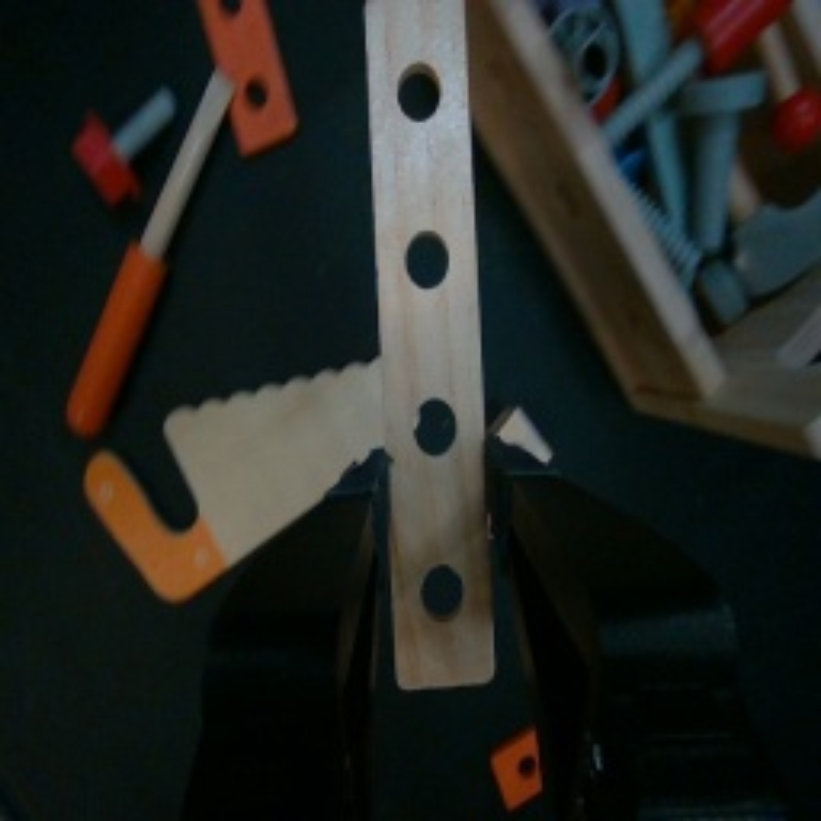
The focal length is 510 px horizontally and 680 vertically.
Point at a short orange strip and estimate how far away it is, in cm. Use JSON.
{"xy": [245, 65], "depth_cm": 25.8}
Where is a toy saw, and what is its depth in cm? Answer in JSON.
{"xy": [258, 450], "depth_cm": 27.3}
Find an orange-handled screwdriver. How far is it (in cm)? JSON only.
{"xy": [142, 274], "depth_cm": 24.9}
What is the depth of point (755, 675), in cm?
31.2
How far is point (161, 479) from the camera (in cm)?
27.1
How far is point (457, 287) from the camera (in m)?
0.14
